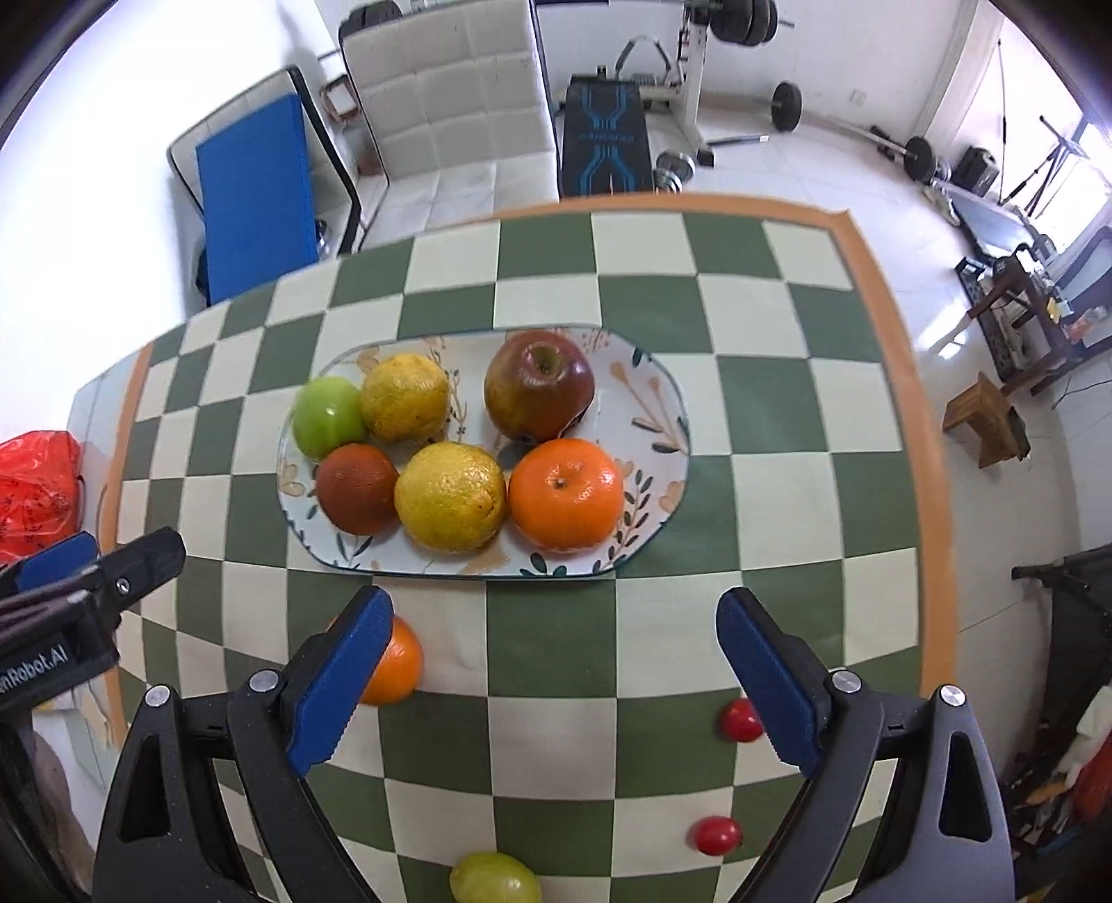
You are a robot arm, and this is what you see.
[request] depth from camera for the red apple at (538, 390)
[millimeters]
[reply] Roughly 218 millimeters from the viewpoint.
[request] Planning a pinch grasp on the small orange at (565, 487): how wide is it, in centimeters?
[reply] I'd say 5.8 centimeters.
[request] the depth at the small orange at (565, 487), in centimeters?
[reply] Around 20.9 centimeters.
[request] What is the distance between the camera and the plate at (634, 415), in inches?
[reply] 10.3 inches.
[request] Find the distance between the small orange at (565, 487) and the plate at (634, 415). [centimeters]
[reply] I get 8.0 centimeters.
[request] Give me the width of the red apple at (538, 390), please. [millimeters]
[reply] The red apple at (538, 390): about 57 millimeters.
